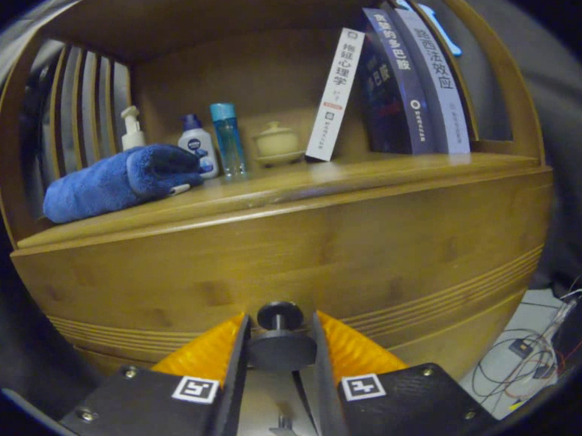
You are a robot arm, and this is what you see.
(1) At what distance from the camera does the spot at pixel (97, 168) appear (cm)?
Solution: 17.7 cm
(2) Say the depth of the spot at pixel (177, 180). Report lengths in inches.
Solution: 9.3 in
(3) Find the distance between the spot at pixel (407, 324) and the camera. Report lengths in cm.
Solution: 14.1 cm
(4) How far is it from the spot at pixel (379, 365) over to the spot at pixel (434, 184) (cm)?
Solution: 10.7 cm
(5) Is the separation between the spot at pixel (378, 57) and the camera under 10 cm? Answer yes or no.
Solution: no
